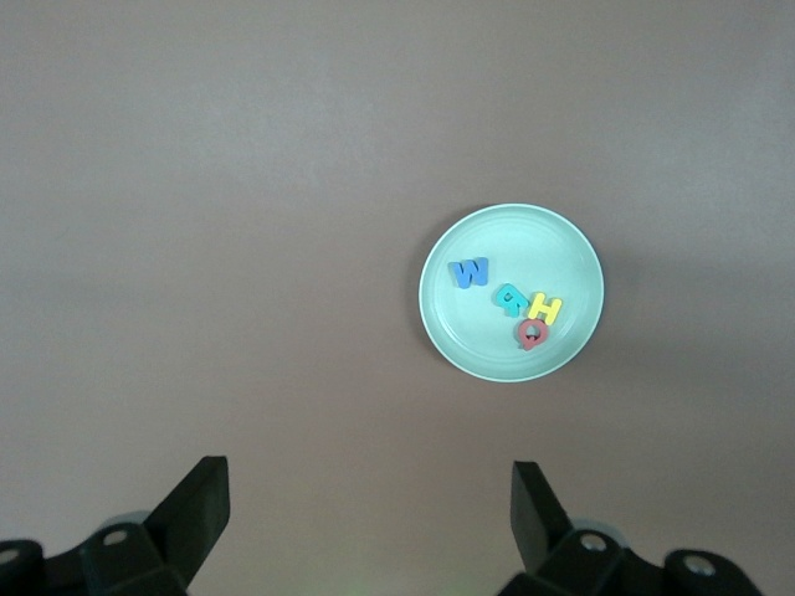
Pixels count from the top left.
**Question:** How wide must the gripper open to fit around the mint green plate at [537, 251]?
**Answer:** Maybe 199 mm.

